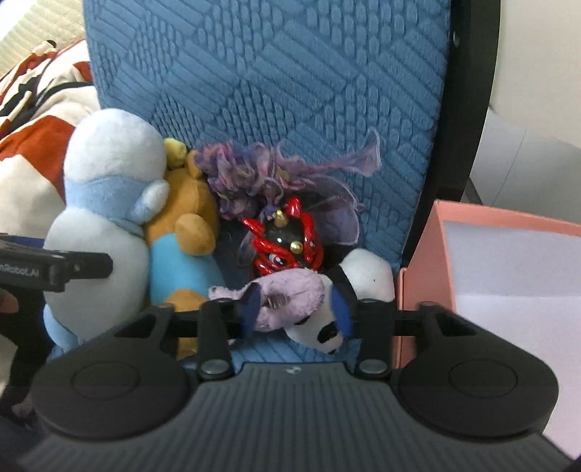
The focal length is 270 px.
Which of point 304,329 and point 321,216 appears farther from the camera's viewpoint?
point 321,216

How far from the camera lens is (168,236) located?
0.202 m

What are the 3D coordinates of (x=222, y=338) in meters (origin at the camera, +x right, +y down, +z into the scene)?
(-0.020, 0.032, 0.068)

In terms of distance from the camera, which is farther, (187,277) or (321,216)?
(321,216)

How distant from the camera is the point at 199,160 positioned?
217 mm

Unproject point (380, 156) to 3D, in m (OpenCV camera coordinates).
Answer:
(0.058, -0.046, 0.172)

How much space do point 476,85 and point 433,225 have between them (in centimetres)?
9.0

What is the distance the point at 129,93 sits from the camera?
204 millimetres

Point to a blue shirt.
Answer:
(179, 270)

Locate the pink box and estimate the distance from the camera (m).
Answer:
(508, 275), 0.161 m

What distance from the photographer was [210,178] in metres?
0.225

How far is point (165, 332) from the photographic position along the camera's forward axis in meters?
0.068

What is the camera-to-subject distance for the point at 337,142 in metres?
0.181

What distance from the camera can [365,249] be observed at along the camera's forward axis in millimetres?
231

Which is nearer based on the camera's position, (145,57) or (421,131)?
(421,131)

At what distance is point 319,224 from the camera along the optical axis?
0.756 ft

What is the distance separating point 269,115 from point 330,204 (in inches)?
3.32

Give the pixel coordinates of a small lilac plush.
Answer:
[294, 294]

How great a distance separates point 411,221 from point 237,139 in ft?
0.508

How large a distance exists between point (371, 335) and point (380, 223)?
0.490ft

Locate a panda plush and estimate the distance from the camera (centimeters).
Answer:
(363, 279), 20.1 centimeters
